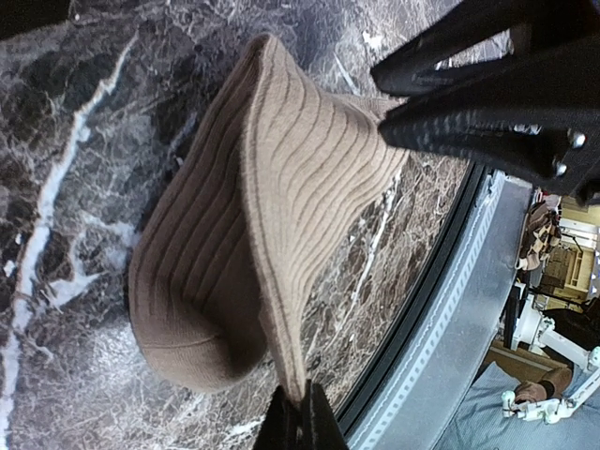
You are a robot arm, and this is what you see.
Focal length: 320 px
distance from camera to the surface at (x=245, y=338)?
About 11.2 centimeters.

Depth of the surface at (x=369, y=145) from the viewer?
About 14.0 centimeters.

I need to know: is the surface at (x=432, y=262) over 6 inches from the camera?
Yes.

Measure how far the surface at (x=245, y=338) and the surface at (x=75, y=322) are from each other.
About 6.2 centimeters.

